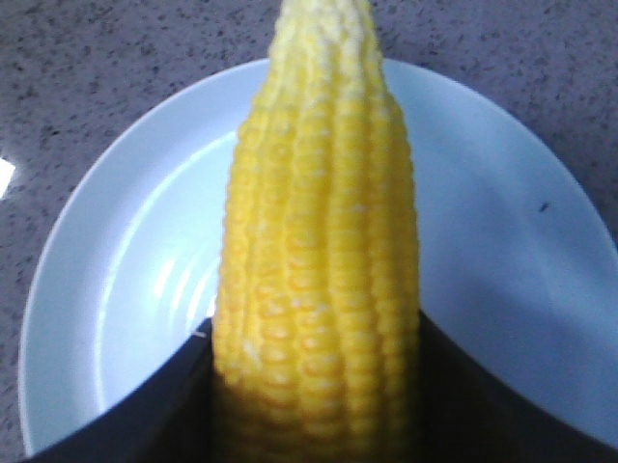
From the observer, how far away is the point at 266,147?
0.304 ft

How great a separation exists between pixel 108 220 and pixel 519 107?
0.148 meters

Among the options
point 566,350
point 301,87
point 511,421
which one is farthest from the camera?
point 566,350

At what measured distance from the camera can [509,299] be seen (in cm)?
15.1

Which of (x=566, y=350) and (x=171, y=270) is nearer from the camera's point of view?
(x=566, y=350)

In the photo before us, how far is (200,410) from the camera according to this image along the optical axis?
75 millimetres

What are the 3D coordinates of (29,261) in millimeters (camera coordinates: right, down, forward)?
(-108, 16, 187)

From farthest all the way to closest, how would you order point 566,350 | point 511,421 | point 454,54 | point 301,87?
point 454,54
point 566,350
point 301,87
point 511,421

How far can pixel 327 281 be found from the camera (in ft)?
0.272

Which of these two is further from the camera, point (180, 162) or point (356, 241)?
point (180, 162)

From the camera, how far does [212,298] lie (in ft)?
0.552

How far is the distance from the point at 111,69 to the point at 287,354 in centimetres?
15.6

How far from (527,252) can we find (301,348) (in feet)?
0.328

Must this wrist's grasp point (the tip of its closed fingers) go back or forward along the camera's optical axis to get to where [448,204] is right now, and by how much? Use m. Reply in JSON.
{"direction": "forward", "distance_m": 0.040}

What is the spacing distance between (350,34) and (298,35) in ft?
0.035

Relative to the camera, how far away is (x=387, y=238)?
0.291 ft

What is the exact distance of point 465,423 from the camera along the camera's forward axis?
6.9 cm

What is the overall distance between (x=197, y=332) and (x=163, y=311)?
0.257ft

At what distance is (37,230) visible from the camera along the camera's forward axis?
7.40 inches

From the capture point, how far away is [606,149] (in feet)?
0.513

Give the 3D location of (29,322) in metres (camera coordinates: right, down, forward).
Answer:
(-0.093, 0.034, 0.161)

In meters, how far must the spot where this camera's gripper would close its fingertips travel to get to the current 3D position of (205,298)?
0.065

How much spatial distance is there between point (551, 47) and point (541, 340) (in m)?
0.098

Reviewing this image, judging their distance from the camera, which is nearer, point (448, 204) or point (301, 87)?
point (301, 87)

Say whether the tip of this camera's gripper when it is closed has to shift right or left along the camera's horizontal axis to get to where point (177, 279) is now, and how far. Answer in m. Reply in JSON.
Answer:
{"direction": "left", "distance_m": 0.049}

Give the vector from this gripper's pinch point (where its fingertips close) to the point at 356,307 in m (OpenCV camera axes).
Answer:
(0.006, -0.017, -0.034)

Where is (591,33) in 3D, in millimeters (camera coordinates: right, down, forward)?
(96, -63, 162)
